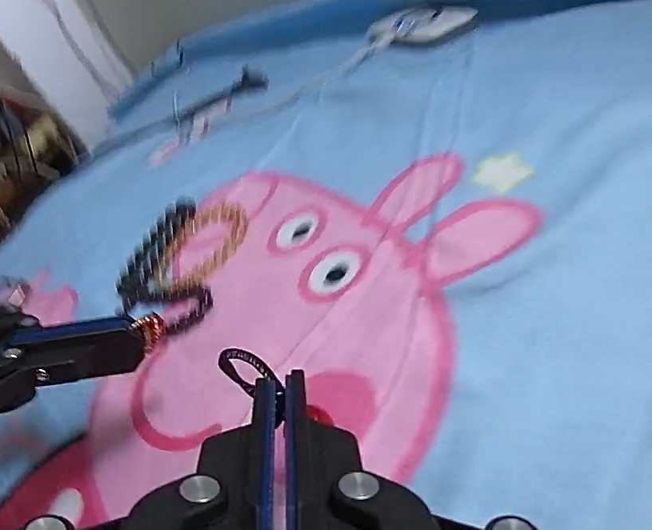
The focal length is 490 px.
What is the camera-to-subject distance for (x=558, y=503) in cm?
11.2

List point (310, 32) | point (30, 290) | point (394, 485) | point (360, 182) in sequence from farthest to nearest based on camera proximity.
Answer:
point (310, 32) > point (30, 290) > point (360, 182) > point (394, 485)

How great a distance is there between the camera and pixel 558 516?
109 mm

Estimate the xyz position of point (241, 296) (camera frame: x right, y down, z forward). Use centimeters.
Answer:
(-4.1, 1.5, 23.8)

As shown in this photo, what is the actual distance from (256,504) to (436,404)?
0.091m

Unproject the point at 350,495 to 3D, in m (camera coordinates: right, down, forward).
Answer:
(0.005, 0.038, 0.076)

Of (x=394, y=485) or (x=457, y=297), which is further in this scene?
(x=457, y=297)

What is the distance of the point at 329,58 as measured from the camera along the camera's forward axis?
41.0 cm

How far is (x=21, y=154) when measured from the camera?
69.1cm

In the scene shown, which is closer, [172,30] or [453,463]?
[453,463]

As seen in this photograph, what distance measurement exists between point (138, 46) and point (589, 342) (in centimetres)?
75.5

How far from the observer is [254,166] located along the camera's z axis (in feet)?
1.080

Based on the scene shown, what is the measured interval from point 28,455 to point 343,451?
230 millimetres

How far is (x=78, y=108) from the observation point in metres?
0.711

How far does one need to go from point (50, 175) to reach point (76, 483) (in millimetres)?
675

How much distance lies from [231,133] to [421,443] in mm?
315

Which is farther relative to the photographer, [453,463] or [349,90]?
[349,90]

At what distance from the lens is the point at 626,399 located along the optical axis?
0.121m

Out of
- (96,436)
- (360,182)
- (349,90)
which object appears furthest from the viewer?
(349,90)

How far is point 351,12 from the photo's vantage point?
420mm

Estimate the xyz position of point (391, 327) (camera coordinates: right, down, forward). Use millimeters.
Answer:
(25, 23, 183)

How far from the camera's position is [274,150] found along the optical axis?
0.332 meters
